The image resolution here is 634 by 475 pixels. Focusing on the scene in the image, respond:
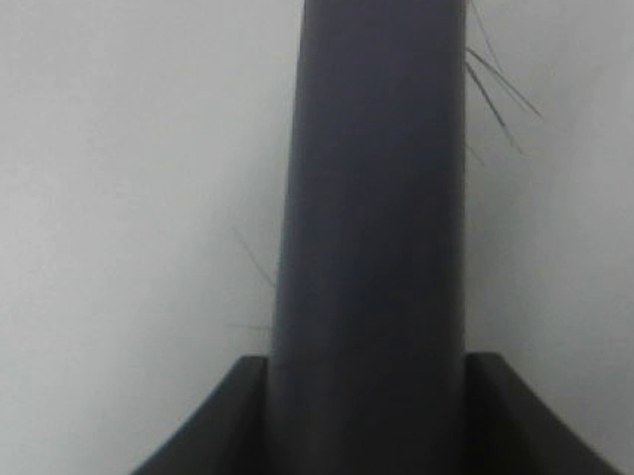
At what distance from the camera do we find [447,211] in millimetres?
102

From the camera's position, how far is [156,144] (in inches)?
8.41

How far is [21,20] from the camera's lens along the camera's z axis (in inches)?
8.16

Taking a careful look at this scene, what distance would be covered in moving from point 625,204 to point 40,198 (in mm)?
179

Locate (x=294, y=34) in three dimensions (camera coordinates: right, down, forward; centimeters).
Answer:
(-0.7, -6.0, 22.0)

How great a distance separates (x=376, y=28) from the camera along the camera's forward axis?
0.344 ft

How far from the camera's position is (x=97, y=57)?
0.691 ft

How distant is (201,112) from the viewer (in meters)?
0.216

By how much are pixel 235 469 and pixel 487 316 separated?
6.06 inches

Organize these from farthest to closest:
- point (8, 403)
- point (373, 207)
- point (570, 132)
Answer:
point (570, 132)
point (8, 403)
point (373, 207)

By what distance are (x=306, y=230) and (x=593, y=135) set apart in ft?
0.547

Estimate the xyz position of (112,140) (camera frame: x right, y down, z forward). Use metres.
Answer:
(-0.057, -0.027, 0.212)

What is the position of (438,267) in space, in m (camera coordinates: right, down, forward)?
(0.016, 0.004, 0.099)

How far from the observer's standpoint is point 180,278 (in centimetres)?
21.5

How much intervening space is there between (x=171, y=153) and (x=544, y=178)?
11.6 cm

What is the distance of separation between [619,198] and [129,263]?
155 mm

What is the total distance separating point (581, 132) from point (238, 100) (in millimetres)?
110

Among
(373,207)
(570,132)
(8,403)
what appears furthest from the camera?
(570,132)

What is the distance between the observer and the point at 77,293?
211mm

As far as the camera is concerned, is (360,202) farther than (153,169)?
No

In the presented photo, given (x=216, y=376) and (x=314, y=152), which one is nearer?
(x=314, y=152)

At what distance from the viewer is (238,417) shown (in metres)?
0.096

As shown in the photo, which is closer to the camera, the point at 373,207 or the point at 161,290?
the point at 373,207
